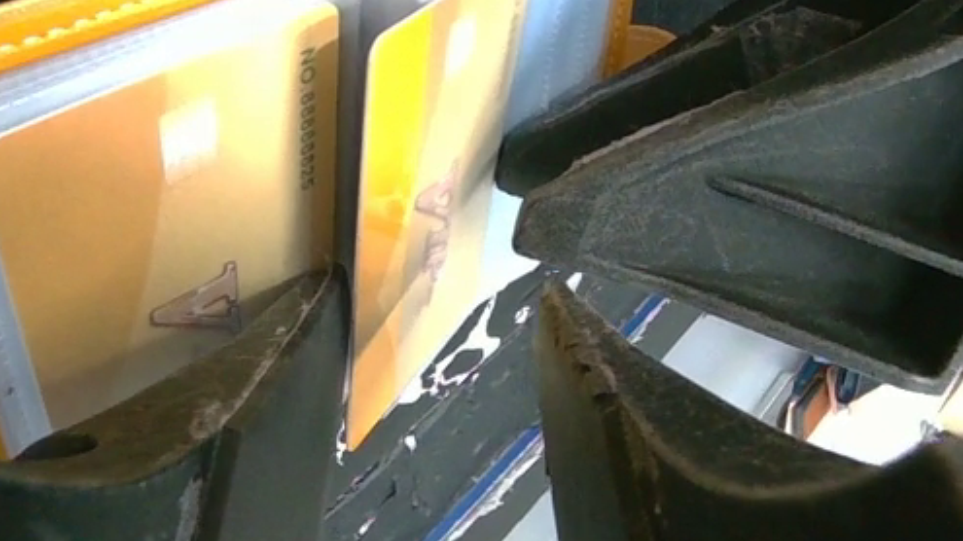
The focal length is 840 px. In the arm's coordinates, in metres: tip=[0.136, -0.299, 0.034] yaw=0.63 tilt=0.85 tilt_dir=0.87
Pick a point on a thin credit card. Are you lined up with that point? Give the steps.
Thin credit card: at (440, 57)
Spot straight below the gripper: (397, 263)
Error right in the picture ≈ 0.012 m
Error up in the picture ≈ 0.038 m
Picture right, in the arm's axes = (cos(yaw), sin(yaw)) = (cos(0.63), sin(0.63)) = (0.808, 0.589)
Picture up, in the arm's axes = (-sin(yaw), cos(yaw)) = (-0.589, 0.808)
Move = error right × picture right + error up × picture up = 0.012 × (0.808, 0.589) + 0.038 × (-0.589, 0.808) = (-0.013, 0.038) m
Goal = tip + move = (0.136, -0.299) + (-0.013, 0.038) = (0.123, -0.261) m
Distance to move = √((-0.013)² + 0.038²) = 0.040 m
Lined up (within 0.02 m)? 0.040 ≥ 0.02, so no
